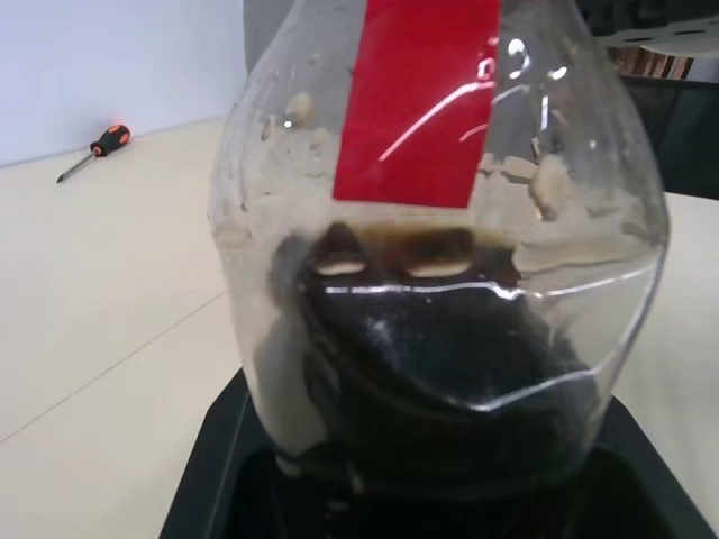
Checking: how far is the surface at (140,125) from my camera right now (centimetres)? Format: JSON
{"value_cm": 61.5}
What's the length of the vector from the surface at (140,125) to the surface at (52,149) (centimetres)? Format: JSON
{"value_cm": 12.5}
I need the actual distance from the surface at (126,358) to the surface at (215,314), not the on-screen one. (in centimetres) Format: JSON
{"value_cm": 5.6}
